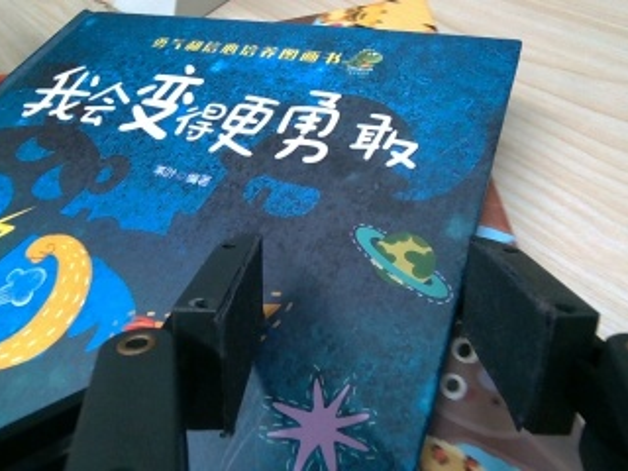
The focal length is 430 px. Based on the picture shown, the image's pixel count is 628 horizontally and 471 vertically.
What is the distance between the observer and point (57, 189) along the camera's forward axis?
0.462ft

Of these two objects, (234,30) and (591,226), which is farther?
(234,30)

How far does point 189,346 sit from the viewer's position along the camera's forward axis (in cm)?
6.6

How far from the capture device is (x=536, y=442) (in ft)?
0.274

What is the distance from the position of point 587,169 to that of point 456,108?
0.061 metres

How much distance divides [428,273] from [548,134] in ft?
0.364

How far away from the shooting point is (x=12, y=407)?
9.0cm

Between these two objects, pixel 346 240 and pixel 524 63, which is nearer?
pixel 346 240

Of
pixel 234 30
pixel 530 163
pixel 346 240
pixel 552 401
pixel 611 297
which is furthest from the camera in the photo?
pixel 234 30

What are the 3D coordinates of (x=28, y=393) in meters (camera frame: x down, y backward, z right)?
(0.034, -0.091, -0.061)

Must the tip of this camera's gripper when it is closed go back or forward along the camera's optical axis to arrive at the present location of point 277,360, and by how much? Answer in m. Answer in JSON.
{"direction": "back", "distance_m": 0.025}

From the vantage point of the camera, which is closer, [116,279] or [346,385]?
[346,385]

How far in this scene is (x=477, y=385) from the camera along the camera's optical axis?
0.300 ft

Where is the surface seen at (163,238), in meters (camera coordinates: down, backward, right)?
(0.001, -0.113, -0.040)

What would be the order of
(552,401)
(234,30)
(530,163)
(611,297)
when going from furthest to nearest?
1. (234,30)
2. (530,163)
3. (611,297)
4. (552,401)

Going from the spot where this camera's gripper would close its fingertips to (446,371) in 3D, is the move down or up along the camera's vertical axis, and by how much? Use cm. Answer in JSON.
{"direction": "down", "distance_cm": 2.1}

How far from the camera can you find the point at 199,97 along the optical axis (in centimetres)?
16.6

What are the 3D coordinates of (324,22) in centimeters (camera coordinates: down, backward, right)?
(-10.1, -20.1, 0.5)

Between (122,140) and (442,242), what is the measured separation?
4.74 inches

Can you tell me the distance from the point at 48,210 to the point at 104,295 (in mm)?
50

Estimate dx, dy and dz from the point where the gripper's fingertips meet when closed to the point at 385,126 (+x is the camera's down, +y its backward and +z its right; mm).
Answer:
(-41, -24, 12)

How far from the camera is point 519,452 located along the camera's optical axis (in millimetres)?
88

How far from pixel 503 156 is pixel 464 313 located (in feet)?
0.323

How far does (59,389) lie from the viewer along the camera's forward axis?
9.1 cm

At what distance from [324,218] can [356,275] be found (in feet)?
0.064

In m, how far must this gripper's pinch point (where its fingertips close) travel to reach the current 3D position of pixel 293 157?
0.040

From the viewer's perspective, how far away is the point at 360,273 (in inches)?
3.81
